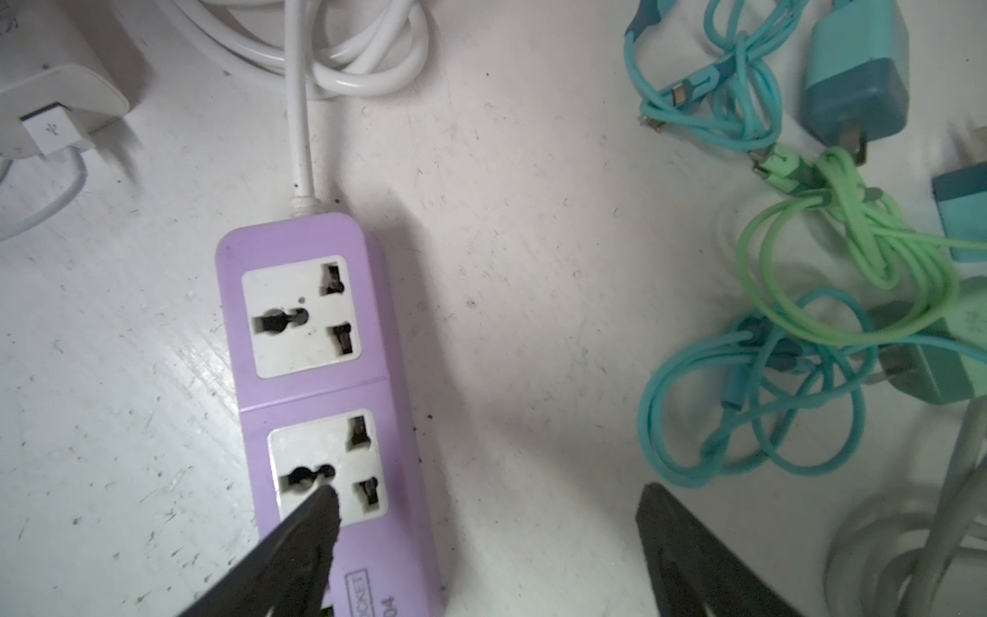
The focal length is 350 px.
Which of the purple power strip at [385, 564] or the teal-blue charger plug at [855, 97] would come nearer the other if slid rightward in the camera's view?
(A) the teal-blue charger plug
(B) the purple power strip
(B) the purple power strip

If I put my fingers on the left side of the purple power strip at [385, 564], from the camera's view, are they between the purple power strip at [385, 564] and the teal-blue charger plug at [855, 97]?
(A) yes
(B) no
(B) no

